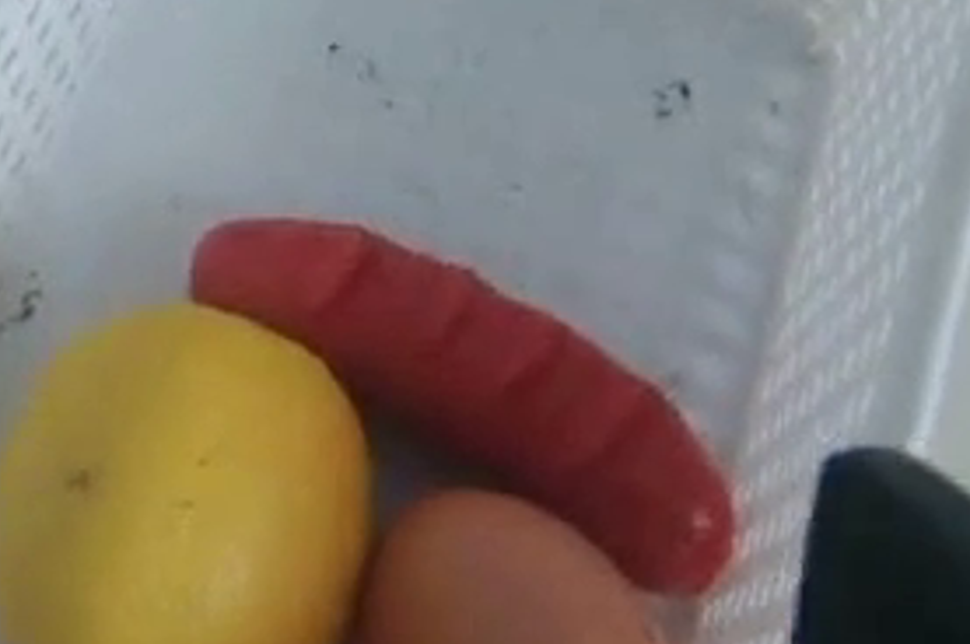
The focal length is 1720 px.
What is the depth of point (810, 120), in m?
0.31
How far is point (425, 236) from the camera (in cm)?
30.3
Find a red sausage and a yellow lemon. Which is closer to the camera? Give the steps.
Red sausage: at (502, 383), depth: about 26.5 cm
Yellow lemon: at (176, 533), depth: about 23.2 cm
Depths: 23.2 < 26.5
Closer: yellow lemon
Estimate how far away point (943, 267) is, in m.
0.21
